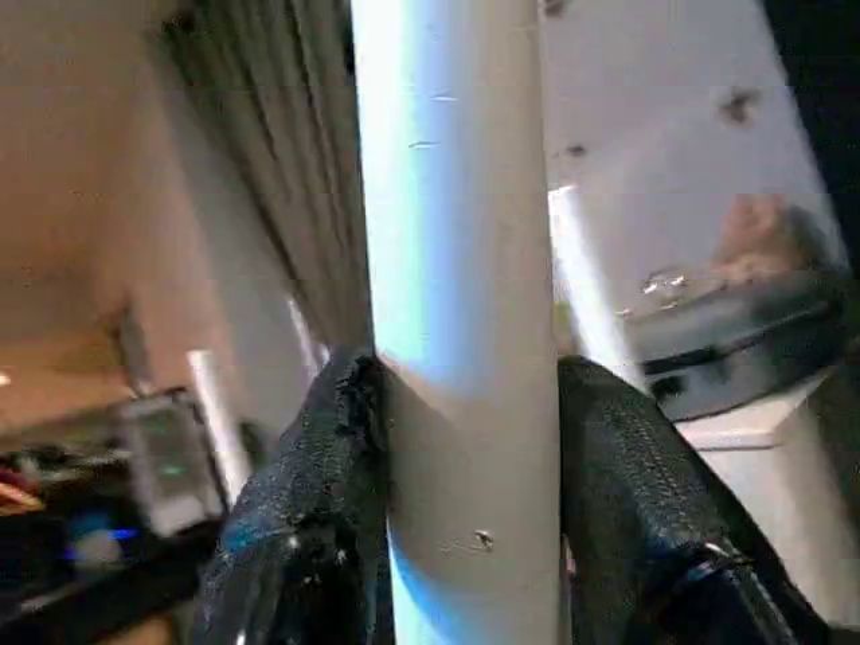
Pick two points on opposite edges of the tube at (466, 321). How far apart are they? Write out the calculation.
Actual size: about 3.1 cm
Opposite edges: (374, 326), (551, 317)
Size in pixels = sqrt((551 - 374)^2 + (326 - 317)^2) = 177 px
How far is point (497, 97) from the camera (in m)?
0.085
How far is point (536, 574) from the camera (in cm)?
8.9
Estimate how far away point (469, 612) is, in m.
0.089
